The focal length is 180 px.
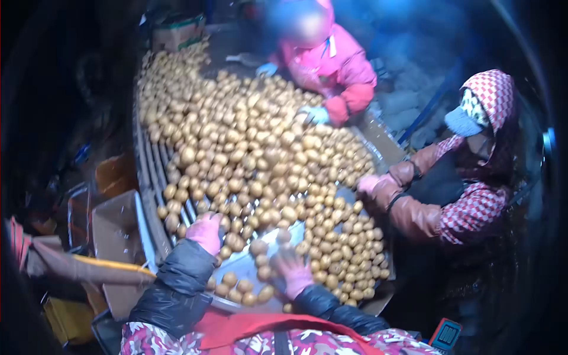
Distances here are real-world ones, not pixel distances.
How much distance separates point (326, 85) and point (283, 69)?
0.26m

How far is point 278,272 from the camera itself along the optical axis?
0.47 meters

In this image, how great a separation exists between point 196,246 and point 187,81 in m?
0.82

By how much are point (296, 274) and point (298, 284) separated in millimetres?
30

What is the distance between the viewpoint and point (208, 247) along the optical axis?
0.36 meters

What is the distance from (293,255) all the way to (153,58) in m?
1.57

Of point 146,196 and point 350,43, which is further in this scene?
point 350,43

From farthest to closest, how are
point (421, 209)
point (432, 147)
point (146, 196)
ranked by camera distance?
point (432, 147) → point (146, 196) → point (421, 209)

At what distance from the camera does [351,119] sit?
106.7 centimetres

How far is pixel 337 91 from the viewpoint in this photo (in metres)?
0.79

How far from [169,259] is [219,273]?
0.21 m

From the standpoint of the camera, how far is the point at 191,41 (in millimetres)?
986

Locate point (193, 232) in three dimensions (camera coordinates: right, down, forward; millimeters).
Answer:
(-197, 133, 372)

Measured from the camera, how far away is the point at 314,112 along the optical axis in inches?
28.69

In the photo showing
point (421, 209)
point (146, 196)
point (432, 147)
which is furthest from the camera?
point (432, 147)

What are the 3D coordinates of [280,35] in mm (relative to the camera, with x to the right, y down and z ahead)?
(12, -721, 742)

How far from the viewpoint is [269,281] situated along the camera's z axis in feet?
1.56

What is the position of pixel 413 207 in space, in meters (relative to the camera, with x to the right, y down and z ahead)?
(0.397, 0.097, 0.420)

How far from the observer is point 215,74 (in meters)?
0.95

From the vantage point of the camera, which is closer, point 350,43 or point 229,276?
point 229,276

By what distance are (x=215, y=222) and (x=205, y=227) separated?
3.0cm

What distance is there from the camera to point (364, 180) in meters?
0.67
